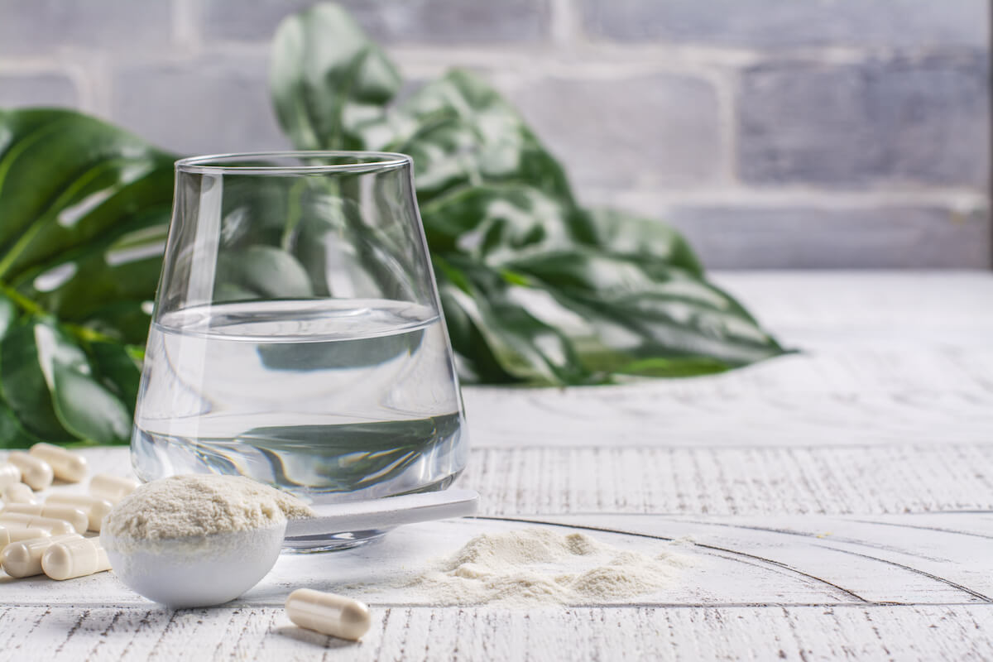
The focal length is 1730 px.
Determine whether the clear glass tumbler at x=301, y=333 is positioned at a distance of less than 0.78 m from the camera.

Yes

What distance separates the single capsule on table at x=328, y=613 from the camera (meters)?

Approximately 0.402 m

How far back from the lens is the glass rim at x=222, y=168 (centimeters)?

Approximately 44.5 cm

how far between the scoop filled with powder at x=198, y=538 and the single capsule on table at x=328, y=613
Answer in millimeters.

Approximately 36 mm

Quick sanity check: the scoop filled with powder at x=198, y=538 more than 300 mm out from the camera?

Yes

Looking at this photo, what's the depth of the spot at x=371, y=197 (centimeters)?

Approximately 45.8 cm

